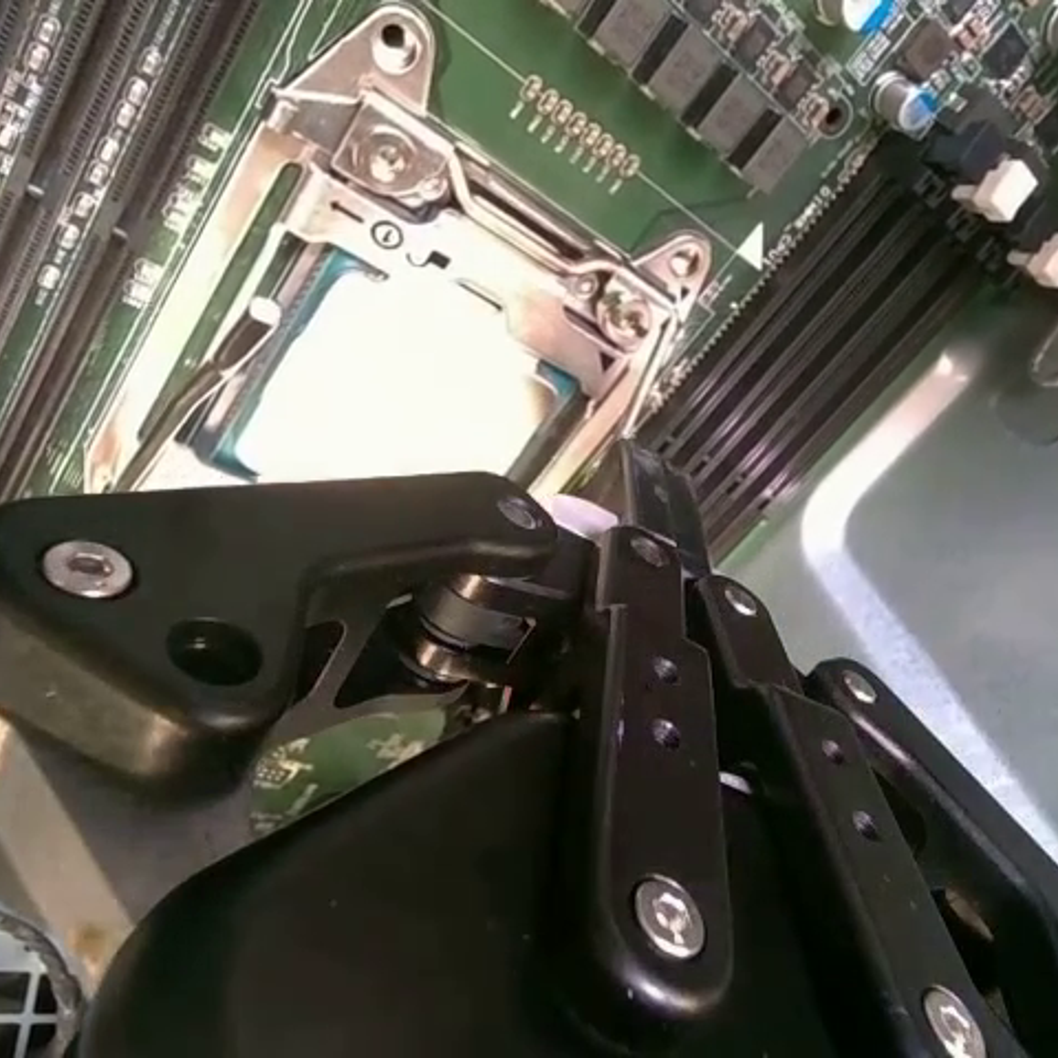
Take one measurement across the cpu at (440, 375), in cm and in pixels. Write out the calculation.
Actual span ≈ 4.1 cm
Edges: (272, 375), (536, 375)
Span in the image = 536 - 272 = 264 px
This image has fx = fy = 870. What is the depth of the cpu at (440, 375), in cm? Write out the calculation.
Depth = focal length × actual span / span in the image = 870 × 4.1 / 264 = 13.5 cm
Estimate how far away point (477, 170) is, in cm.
12.5
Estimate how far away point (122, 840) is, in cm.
6.2
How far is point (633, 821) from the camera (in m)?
0.070
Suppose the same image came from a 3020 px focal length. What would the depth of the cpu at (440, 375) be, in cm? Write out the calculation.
Depth = focal length × actual span / span in the image = 3020 × 4.1 / 264 = 46.9 cm
